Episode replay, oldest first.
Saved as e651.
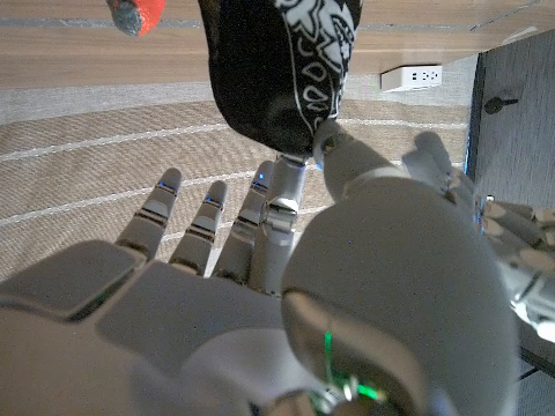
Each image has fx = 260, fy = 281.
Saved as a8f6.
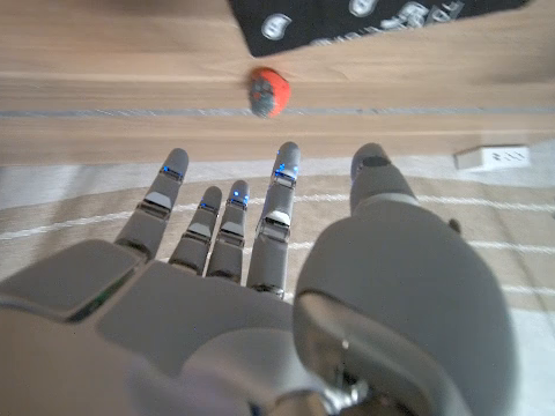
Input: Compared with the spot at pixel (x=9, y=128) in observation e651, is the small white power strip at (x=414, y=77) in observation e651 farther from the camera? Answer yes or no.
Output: yes
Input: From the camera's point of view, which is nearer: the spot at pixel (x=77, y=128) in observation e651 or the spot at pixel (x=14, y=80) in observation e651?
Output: spot at pixel (x=14, y=80) in observation e651
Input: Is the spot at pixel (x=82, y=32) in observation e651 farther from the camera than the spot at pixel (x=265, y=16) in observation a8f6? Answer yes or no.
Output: yes
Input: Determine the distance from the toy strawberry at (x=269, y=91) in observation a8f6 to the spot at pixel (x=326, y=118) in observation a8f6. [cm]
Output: 17.4
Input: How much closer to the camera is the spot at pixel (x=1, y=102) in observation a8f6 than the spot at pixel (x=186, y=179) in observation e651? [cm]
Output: 30.6
